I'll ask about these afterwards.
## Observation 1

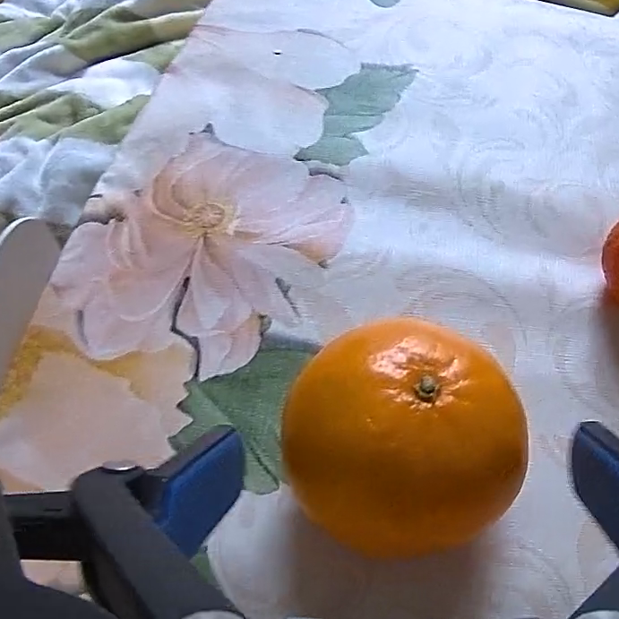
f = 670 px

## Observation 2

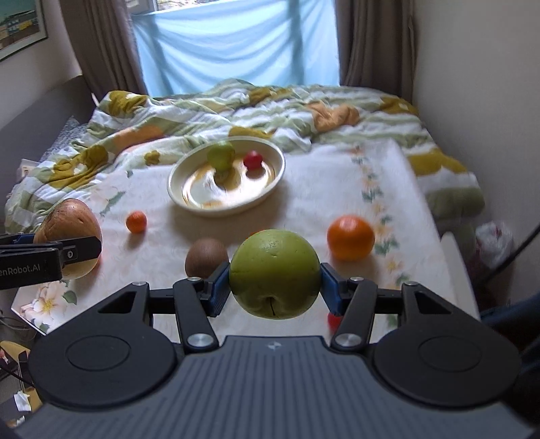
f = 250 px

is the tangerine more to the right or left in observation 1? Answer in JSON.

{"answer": "right"}

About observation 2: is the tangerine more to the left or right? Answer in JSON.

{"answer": "left"}

